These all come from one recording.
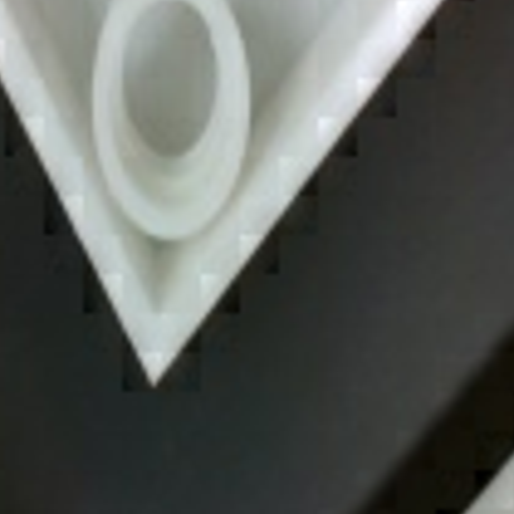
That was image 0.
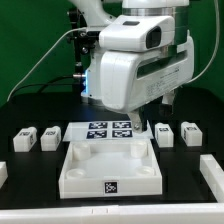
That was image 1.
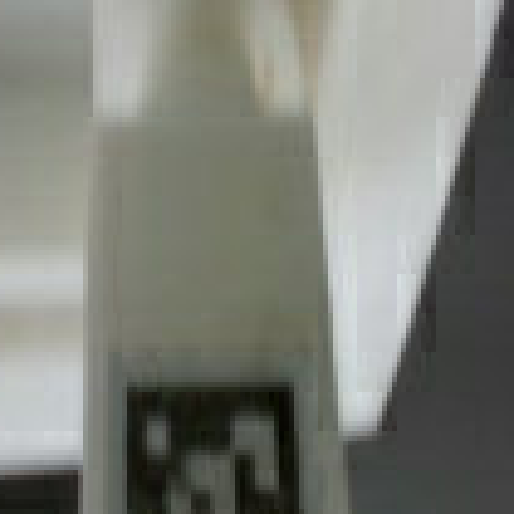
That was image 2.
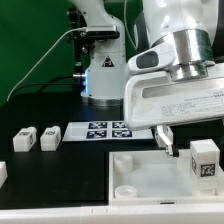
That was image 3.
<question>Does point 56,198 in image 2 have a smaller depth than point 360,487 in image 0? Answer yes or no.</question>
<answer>Yes</answer>
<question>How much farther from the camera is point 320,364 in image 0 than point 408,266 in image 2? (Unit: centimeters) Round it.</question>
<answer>5</answer>
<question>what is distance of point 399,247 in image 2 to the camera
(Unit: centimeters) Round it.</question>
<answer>15</answer>
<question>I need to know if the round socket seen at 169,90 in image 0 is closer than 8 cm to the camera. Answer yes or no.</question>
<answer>No</answer>
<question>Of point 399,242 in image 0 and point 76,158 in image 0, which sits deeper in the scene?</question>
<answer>point 399,242 in image 0</answer>
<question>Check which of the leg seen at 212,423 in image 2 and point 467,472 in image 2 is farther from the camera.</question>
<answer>point 467,472 in image 2</answer>
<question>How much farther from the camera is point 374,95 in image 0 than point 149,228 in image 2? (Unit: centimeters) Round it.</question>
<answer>9</answer>
